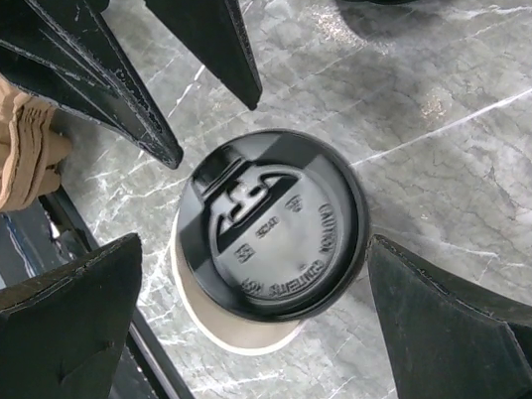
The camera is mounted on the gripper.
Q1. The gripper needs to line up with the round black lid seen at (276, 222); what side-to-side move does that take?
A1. right by 0.9cm

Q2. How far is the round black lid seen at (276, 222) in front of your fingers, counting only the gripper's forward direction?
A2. around 1.7cm

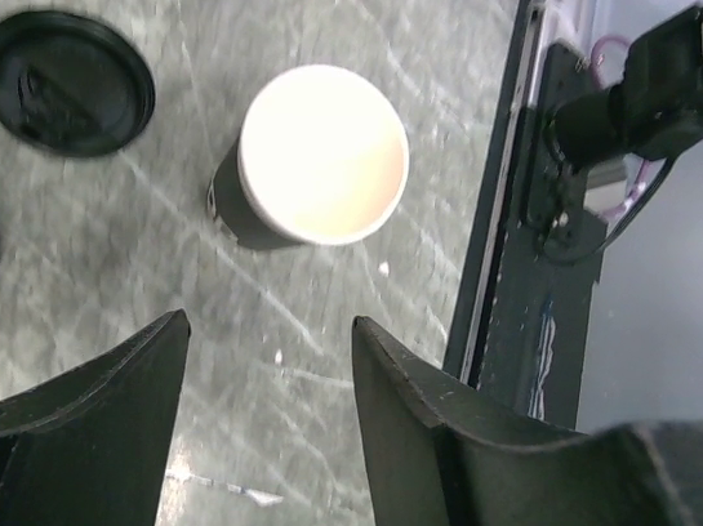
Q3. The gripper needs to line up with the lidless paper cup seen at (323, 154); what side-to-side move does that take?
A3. right by 2.1cm

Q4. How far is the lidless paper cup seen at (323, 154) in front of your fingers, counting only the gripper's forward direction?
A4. around 12.0cm

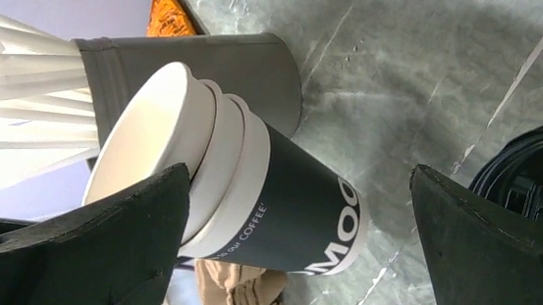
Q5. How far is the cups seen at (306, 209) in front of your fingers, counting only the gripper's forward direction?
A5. around 1.1cm

